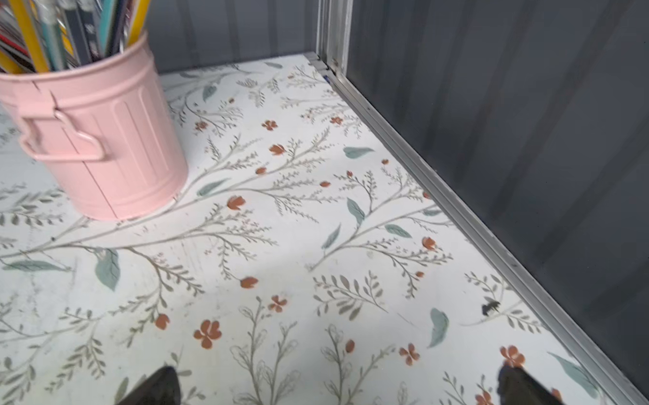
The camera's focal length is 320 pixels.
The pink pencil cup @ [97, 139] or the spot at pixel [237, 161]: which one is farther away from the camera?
the spot at pixel [237, 161]

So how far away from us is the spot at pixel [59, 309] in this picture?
8.6 inches

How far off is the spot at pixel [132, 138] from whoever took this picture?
9.0 inches

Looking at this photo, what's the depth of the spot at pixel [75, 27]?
6.4 inches

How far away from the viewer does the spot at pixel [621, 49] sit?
7.5 inches

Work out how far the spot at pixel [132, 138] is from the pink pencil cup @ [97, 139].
0.9 inches

